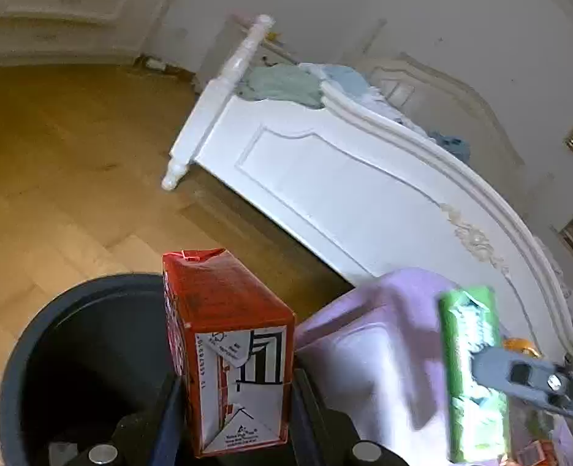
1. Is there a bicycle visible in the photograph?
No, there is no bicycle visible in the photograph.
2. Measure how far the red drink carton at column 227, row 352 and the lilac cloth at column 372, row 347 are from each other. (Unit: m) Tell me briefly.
I'd say 0.17 meters.
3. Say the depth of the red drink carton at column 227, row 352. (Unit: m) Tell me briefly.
Approximately 0.10 meters.
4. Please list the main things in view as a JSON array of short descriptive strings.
["red box-shaped item", "black gripper", "white bed frame", "wooden floor", "lilac cloth", "green and white item", "dark round object"]
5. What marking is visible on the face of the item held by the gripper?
It bears a pale, label-like panel with dark markings.
